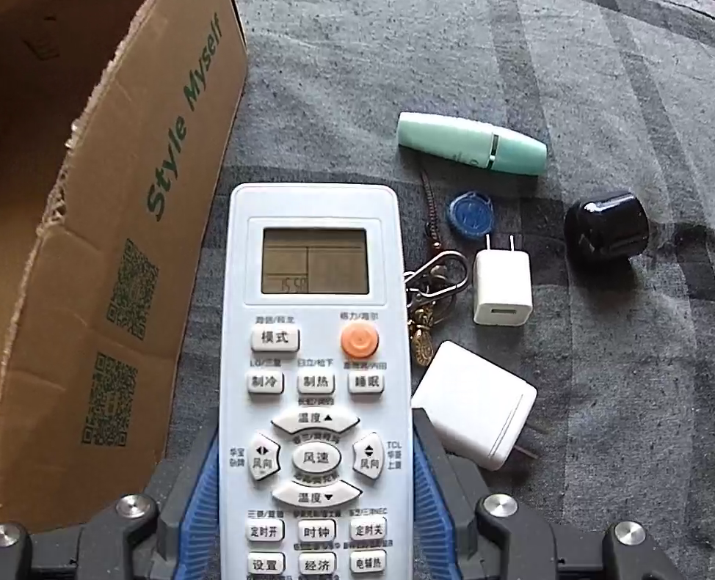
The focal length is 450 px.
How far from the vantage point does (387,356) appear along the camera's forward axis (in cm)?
10.7

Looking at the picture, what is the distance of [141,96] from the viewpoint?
14.7 cm

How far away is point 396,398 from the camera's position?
103mm

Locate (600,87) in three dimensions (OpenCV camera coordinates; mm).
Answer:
(183, -150, 278)

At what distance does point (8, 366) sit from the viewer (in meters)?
0.092

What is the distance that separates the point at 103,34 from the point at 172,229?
0.182m

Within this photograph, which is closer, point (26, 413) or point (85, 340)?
point (26, 413)

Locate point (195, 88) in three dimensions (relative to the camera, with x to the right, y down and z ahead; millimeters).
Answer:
(-78, -100, 197)

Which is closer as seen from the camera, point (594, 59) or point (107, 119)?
point (107, 119)

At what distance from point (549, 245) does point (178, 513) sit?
222mm

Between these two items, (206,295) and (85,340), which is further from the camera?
(206,295)

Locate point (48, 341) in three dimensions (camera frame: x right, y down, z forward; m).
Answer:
(-0.089, 0.014, 0.108)

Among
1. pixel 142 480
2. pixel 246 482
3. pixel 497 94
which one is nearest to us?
pixel 246 482

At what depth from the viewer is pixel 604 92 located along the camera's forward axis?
276 millimetres

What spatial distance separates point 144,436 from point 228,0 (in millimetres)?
242

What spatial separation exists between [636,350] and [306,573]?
0.204m

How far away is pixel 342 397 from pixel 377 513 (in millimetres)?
29

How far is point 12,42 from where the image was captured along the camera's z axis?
225 mm

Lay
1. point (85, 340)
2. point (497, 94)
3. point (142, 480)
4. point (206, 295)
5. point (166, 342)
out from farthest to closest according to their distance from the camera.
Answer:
point (497, 94) → point (206, 295) → point (166, 342) → point (142, 480) → point (85, 340)

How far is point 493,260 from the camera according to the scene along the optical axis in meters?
0.210

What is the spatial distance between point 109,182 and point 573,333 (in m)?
0.218

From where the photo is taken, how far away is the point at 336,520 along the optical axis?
0.304 feet

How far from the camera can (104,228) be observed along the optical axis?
0.134 metres
